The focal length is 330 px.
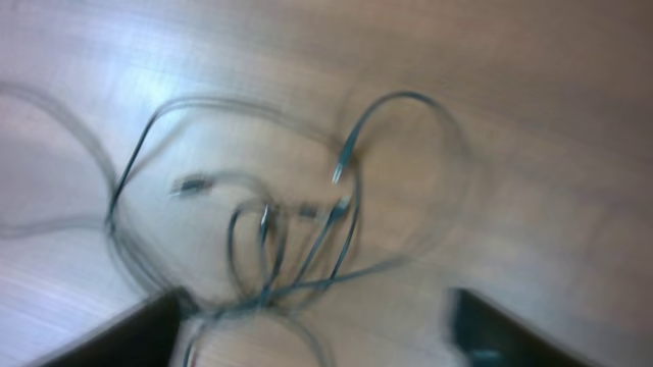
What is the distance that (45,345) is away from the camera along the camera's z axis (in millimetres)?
332

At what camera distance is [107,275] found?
328mm

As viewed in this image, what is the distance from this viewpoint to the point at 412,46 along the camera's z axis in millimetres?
312

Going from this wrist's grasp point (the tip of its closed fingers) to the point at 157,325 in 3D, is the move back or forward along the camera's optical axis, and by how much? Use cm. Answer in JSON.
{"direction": "back", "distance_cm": 2.1}

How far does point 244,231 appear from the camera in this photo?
12.60 inches

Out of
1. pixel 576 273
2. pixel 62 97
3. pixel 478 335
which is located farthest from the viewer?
pixel 62 97

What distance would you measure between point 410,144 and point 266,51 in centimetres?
16.5

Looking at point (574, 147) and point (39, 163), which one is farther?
point (39, 163)

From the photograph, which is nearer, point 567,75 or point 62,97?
point 567,75

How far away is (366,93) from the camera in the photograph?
0.314 metres

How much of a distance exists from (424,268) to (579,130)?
19.1cm

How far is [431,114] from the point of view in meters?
0.311

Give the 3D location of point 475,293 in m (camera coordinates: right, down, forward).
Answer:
(0.142, 0.103, 0.307)

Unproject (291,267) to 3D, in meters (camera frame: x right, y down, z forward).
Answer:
(-0.031, 0.082, 0.317)

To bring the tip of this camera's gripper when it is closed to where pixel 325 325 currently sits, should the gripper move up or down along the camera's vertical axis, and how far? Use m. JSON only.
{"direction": "down", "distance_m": 0.102}

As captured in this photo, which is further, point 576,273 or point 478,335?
point 576,273

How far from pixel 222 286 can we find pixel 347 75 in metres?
0.236

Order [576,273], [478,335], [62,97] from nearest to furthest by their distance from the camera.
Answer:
[478,335] → [576,273] → [62,97]

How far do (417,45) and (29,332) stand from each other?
480mm

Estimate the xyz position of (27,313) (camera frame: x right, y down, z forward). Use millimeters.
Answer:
(-300, 133, 333)

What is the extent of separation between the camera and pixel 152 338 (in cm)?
7.3

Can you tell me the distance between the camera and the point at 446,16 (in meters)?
0.311

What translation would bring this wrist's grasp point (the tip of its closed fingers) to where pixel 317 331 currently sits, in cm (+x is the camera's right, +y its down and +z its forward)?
(-0.5, 10.8, 22.1)

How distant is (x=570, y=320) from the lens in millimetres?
302

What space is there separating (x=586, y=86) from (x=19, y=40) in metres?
0.556

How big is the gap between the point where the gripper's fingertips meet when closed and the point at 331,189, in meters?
0.223

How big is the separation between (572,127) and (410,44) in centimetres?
16.9
